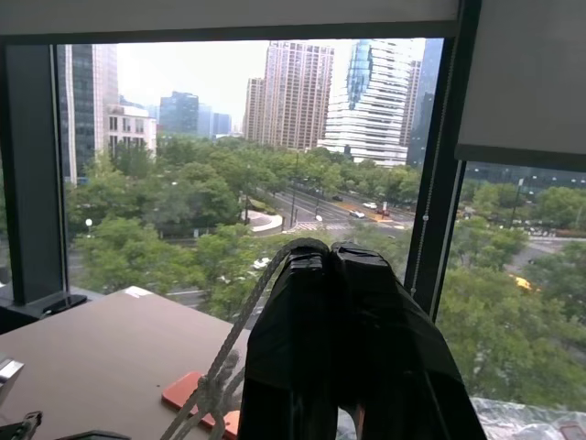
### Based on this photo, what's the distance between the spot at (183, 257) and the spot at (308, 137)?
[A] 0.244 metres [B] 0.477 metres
[B] 0.477 metres

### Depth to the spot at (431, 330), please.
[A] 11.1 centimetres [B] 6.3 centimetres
[B] 6.3 centimetres

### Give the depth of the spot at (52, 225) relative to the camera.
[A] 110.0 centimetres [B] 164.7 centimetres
[A] 110.0 centimetres

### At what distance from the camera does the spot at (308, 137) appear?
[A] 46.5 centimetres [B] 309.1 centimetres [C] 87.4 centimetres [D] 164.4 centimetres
[C] 87.4 centimetres

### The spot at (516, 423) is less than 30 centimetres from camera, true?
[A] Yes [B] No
[B] No

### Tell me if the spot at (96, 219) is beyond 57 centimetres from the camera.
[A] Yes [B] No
[A] Yes

